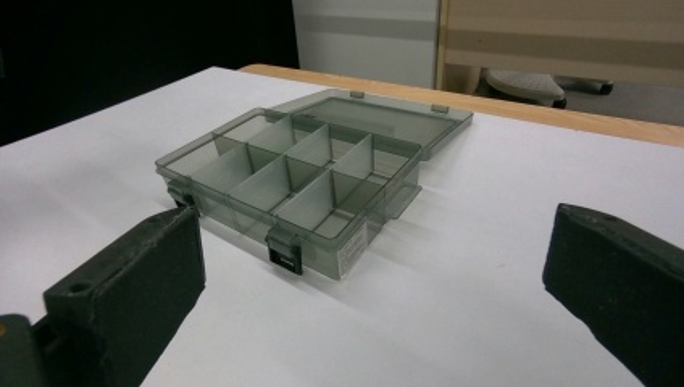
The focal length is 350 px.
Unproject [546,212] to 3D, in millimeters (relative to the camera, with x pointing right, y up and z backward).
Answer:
(158, -15, -270)

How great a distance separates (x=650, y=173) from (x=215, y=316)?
36.3 centimetres

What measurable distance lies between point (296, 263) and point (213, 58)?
109.9 centimetres

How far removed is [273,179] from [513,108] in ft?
1.101

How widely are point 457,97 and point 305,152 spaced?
292 millimetres

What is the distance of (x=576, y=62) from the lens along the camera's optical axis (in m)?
1.173

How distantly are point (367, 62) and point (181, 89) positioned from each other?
114.1 cm

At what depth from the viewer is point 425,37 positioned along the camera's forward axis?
1377 mm

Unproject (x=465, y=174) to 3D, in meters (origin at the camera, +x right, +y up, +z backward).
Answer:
(0.113, 0.016, -0.318)

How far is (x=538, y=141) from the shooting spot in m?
0.353

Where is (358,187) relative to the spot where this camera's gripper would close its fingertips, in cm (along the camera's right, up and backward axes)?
(0.4, 1.0, -15.2)

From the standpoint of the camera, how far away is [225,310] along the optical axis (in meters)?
0.223

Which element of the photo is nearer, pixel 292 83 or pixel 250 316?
pixel 250 316

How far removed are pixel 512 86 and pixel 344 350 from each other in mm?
1786

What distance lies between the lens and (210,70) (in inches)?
25.77

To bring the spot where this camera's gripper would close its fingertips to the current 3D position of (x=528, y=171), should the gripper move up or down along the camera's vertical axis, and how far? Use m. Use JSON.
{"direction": "up", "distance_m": 0.026}

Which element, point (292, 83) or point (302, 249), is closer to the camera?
point (302, 249)

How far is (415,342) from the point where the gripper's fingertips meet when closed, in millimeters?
117

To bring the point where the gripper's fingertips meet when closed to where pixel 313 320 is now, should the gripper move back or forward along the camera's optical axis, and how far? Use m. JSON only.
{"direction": "forward", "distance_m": 0.100}

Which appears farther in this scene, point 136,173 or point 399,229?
point 136,173

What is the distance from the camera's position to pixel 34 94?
0.781m

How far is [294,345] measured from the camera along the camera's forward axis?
7.89 inches

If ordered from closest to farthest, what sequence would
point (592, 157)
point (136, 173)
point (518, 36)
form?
point (592, 157)
point (136, 173)
point (518, 36)

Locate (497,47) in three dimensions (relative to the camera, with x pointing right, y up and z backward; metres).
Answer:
(0.579, 0.540, -1.293)

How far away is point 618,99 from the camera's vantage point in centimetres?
167.5

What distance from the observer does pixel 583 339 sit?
187 mm

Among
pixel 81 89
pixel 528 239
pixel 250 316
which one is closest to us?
pixel 250 316
